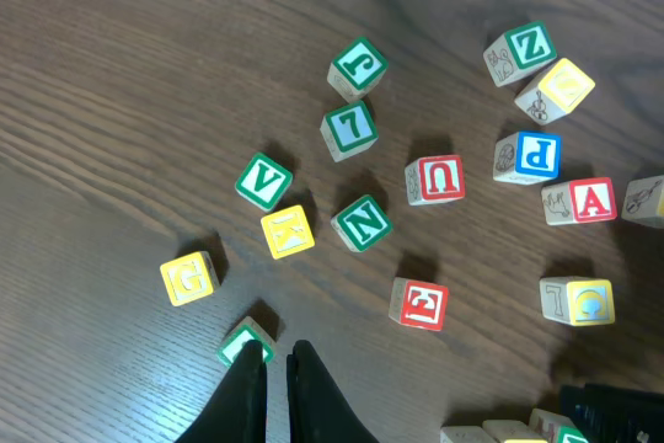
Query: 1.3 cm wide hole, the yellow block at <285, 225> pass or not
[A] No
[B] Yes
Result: [A] No
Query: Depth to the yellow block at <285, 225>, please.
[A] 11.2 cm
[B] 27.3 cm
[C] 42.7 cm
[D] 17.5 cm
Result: [B] 27.3 cm
